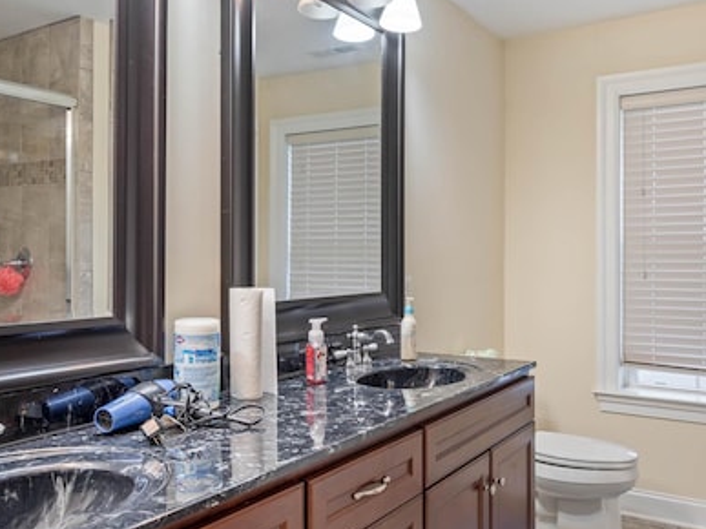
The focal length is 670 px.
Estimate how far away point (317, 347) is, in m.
1.84
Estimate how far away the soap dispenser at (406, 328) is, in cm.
227.7
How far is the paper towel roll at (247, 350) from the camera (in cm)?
159.6
